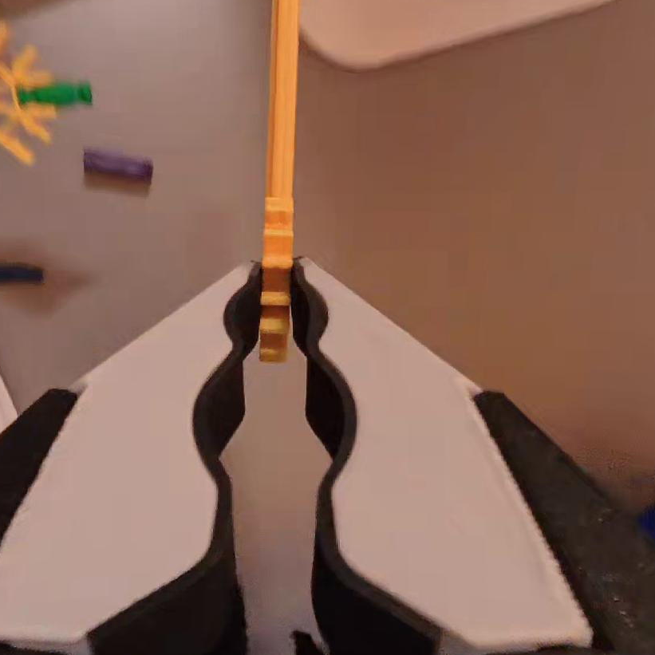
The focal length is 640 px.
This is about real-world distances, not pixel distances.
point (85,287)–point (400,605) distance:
19.0 cm
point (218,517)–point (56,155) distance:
18.8 cm
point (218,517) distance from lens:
7.4 cm
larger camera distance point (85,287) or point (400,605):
point (85,287)
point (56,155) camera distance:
22.1 cm
